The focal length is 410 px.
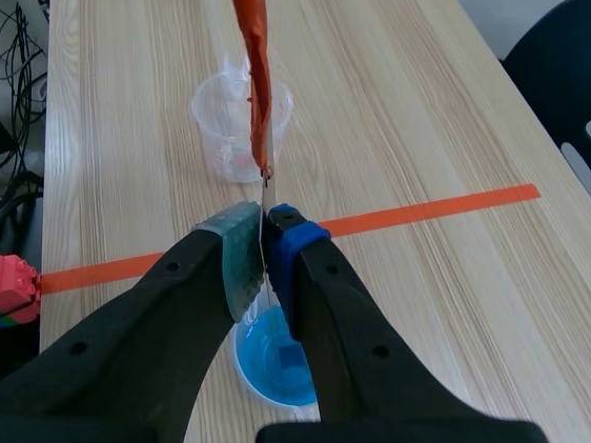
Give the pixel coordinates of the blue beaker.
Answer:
(271, 356)

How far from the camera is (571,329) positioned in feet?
1.312

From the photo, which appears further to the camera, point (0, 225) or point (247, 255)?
point (0, 225)

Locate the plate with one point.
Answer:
[268,193]

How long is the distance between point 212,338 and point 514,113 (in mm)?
555

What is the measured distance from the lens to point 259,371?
1.151ft

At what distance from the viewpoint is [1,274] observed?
350 millimetres

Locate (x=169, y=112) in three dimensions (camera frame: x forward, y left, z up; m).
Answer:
(0.496, 0.152, 0.132)

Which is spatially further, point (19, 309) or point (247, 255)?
point (19, 309)

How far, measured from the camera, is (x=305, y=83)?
0.532 meters

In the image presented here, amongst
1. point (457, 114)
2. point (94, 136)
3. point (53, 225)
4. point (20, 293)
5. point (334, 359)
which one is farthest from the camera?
point (457, 114)

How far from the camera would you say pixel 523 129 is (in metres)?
0.517

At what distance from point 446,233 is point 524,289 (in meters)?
0.096

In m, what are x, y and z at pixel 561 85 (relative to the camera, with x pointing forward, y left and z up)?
(0.619, -0.413, 0.211)

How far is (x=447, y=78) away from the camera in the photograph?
0.553 meters

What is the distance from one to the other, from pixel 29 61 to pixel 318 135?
1187mm

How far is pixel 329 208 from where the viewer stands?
44.8 centimetres

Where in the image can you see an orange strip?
[253, 56]

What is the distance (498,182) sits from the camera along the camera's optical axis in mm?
478

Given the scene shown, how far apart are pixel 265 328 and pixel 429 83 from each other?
392 millimetres
